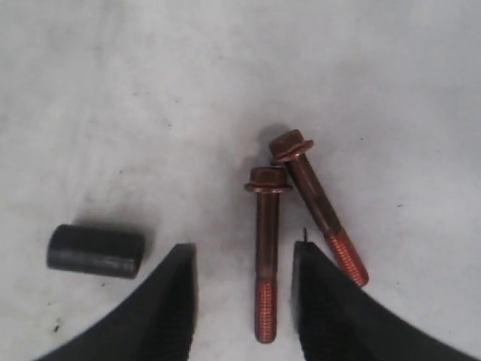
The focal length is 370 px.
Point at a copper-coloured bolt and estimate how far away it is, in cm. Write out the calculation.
Location: (267, 183)
Edge pixels: (268, 167), (268, 342)
Size in the image = 342 - 167 = 175 px
Physical size ≈ 8.2 cm
Distance from the camera = focal length × physical size / size in the image = 370 × 8.2 / 175 = 17.3 cm
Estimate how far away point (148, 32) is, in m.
0.182
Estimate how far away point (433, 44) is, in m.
0.197
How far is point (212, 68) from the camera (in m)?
0.184
